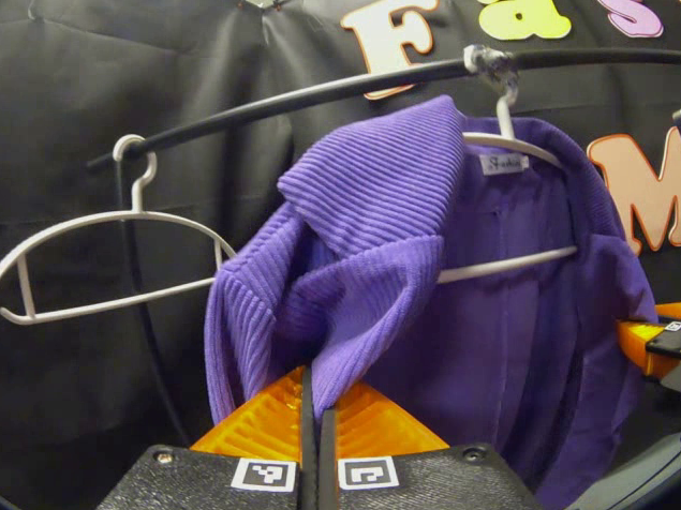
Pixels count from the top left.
Input: Give me the depth of the spot at pixel (106, 24). Round it. Tell me briefly.
Output: It's roughly 0.40 m from the lens.
Input: So how far away from us is the spot at pixel (319, 21) in this picture? Round it. Tell me briefly.
Output: The depth is 0.85 m.
Input: Find the distance between the spot at pixel (137, 216) and the camera. Round it. Tell me briefly.
Output: Looks like 0.31 m.
Input: depth from camera for the spot at pixel (70, 378)
Round it. Tell me briefly.
Output: Roughly 0.36 m from the viewpoint.
Input: Camera-to-spot at pixel (408, 32) range? Round it. Tell me briefly.
Output: 0.70 m, roughly.
Input: What's the camera depth reading for the spot at pixel (174, 139)? Round it. Tell me briefly.
Output: Around 0.29 m.
Input: What is the distance between the spot at pixel (70, 378) and the spot at pixel (174, 139), measured point to point? Round it. Tell me briefly.
Output: Straight line: 0.43 m.
